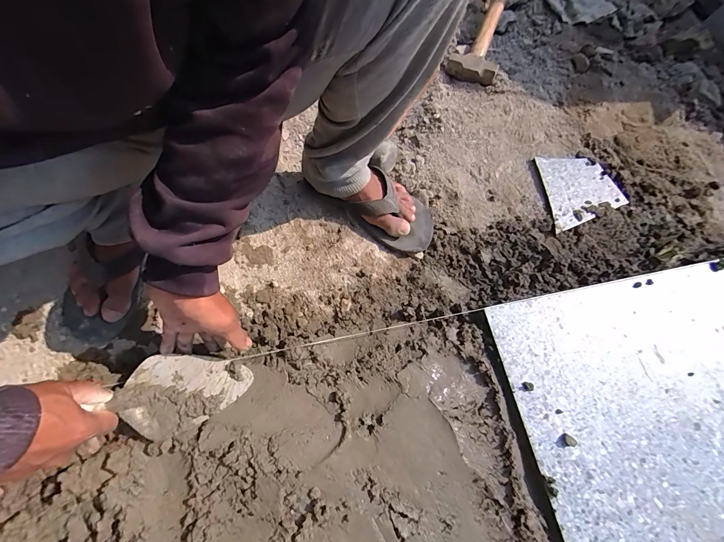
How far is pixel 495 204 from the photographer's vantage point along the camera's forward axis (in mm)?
591

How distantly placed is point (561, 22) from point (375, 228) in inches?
29.40

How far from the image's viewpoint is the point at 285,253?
53.2 cm

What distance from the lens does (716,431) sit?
1.320 ft

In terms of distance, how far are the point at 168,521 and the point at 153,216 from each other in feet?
1.074

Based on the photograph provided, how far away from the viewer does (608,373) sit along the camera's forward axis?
422 millimetres

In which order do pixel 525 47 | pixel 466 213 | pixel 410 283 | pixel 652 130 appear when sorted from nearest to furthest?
pixel 410 283
pixel 466 213
pixel 652 130
pixel 525 47

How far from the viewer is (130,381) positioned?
1.220 ft

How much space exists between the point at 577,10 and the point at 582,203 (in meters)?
0.613

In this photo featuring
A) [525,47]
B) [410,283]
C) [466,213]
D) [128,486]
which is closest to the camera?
[128,486]

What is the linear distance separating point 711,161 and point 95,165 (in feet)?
3.203

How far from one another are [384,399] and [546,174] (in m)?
0.496

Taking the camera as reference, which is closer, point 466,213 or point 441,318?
point 441,318

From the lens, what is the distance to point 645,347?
43.7cm

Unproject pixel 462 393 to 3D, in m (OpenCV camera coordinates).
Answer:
(0.127, 0.155, 0.417)

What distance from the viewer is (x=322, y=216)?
21.97 inches

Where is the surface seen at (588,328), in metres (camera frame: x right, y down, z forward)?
(0.302, 0.078, 0.444)

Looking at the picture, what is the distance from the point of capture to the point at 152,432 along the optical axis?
1.208 feet

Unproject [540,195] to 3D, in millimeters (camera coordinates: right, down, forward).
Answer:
(318, -134, 591)

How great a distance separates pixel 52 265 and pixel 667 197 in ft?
3.341

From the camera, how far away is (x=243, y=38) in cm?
21.4

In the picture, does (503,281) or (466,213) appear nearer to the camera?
(503,281)

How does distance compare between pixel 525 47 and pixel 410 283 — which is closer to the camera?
pixel 410 283
